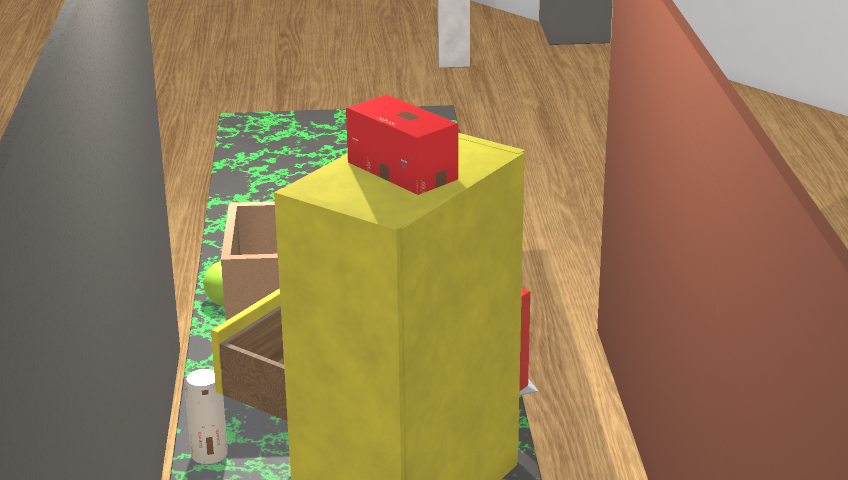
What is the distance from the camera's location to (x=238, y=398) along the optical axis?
2085 mm

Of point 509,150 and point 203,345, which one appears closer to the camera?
point 509,150

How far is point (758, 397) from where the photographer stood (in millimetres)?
2308

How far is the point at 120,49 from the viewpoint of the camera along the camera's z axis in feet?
9.279

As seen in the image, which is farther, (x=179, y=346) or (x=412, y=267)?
(x=179, y=346)

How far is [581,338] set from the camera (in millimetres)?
3700

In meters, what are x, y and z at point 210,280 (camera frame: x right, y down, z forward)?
(-0.362, 0.069, 2.566)

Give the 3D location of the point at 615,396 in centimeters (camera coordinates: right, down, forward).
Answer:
(43.8, 35.8, 346.5)

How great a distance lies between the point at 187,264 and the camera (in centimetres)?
406.9

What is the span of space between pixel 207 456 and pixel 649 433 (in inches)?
49.16

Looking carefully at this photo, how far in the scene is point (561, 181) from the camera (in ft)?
14.848

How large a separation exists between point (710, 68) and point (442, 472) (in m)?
0.922

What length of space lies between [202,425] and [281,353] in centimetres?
15.1

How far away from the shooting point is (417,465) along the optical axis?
1.934m

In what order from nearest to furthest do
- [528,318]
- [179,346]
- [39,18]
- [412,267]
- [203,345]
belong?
[412,267]
[528,318]
[203,345]
[179,346]
[39,18]

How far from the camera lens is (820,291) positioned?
1991 mm

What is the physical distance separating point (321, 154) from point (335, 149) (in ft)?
0.125
